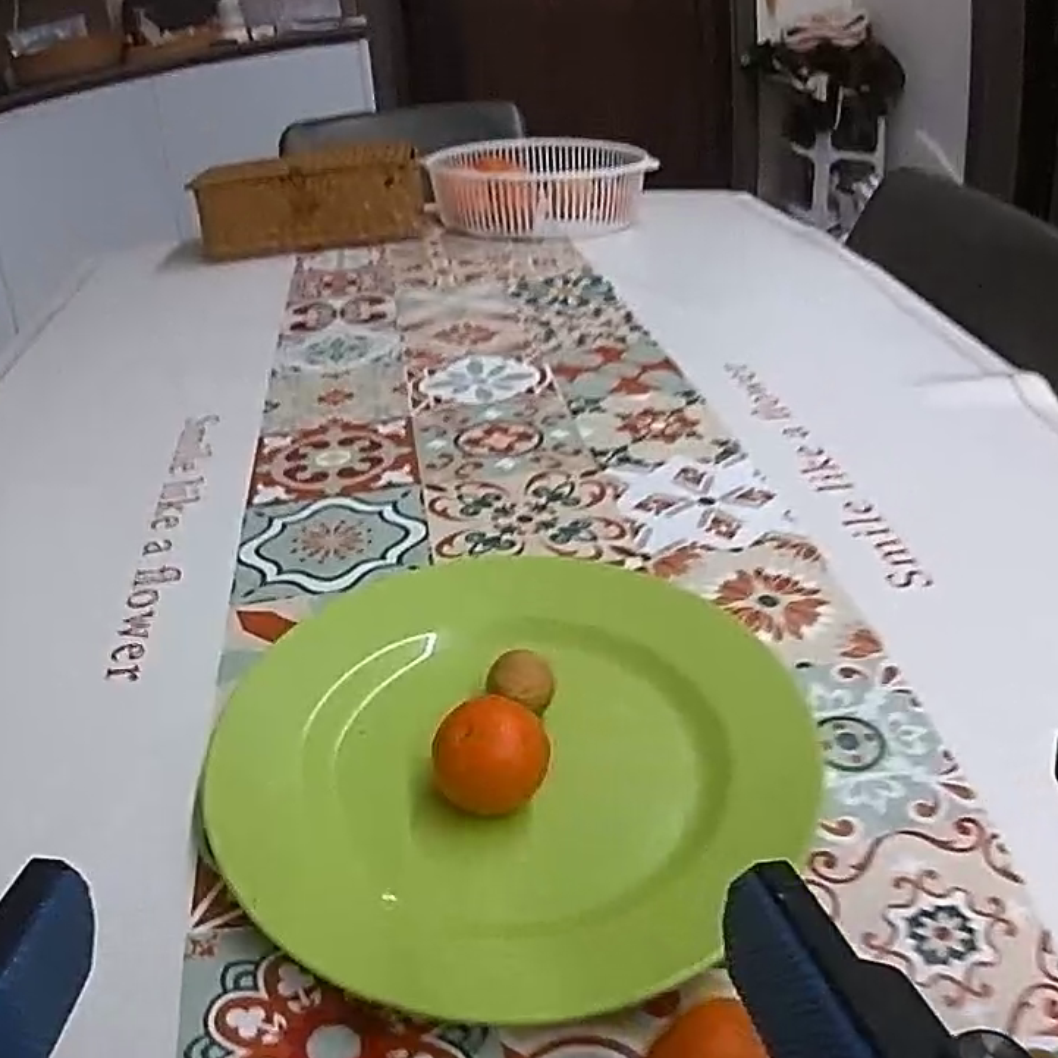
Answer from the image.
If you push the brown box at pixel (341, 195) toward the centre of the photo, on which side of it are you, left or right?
left
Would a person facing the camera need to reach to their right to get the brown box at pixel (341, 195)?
yes
